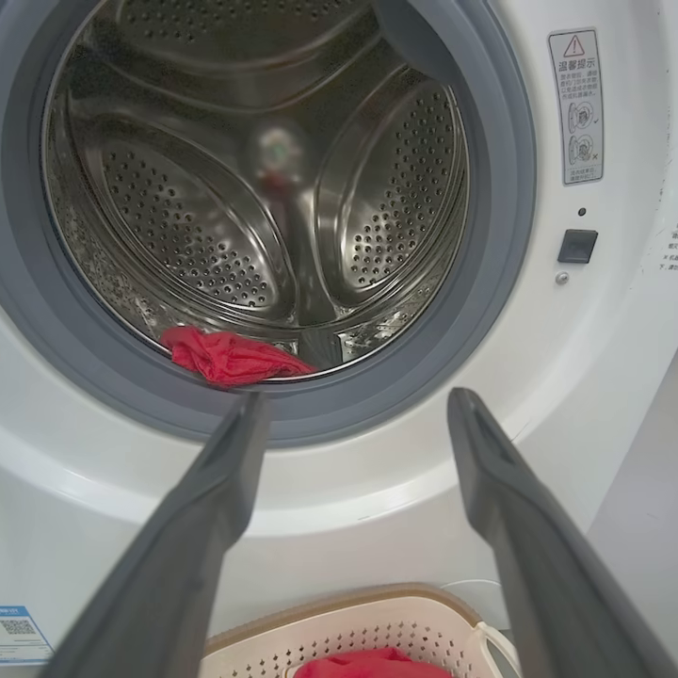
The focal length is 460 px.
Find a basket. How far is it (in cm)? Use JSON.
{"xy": [409, 618], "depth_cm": 45.1}
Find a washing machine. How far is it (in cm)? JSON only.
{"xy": [417, 189], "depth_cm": 58.4}
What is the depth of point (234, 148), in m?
0.571
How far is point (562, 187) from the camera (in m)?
0.279
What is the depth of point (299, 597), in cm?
43.6
